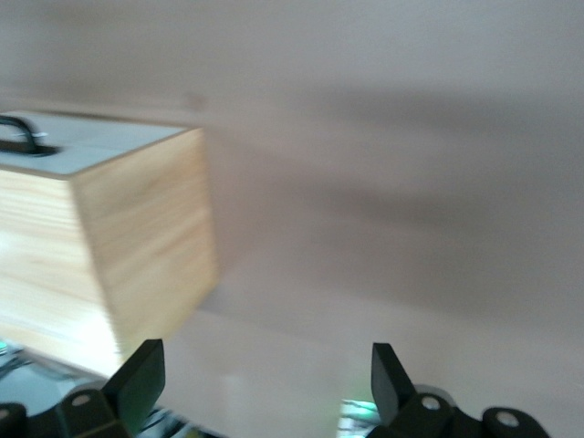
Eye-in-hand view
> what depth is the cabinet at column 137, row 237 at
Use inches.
15.6 inches or so.
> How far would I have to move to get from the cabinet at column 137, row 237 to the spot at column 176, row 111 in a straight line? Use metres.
The distance is about 0.169 metres.
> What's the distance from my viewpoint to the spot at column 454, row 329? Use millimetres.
Its depth is about 463 millimetres.
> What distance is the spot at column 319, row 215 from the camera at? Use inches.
Estimated at 17.8 inches.
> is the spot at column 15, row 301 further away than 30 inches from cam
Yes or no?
no
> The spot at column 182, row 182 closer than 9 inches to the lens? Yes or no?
no
